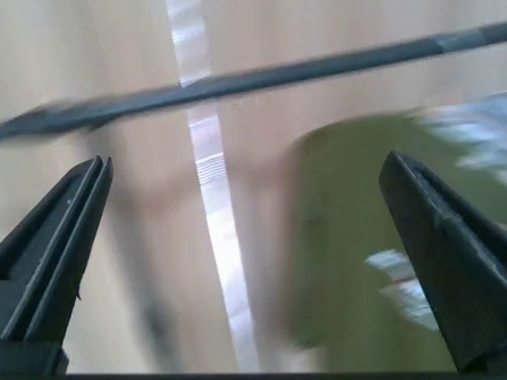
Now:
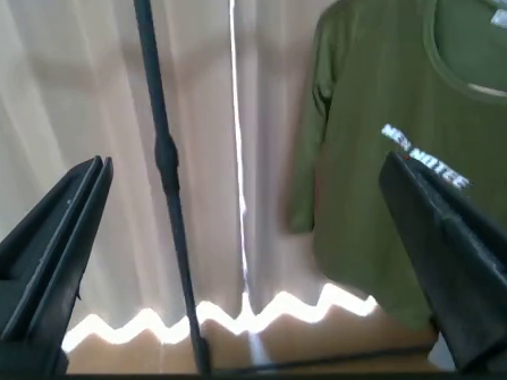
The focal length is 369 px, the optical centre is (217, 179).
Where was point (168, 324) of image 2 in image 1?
out of view
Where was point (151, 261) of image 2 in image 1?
out of view
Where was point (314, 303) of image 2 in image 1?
out of view
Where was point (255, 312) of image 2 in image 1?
out of view
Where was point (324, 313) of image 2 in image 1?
out of view
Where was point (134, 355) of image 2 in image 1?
out of view
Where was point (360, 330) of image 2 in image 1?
out of view
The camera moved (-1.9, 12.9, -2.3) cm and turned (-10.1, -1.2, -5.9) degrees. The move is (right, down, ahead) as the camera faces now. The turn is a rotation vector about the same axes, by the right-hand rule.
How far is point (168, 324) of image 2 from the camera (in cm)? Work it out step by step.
In image 1: out of view, so can't triangulate
Depth by eye ≈ 109.9 cm
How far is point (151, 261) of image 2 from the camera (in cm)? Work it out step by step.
In image 1: out of view, so can't triangulate
Depth by eye ≈ 92.8 cm
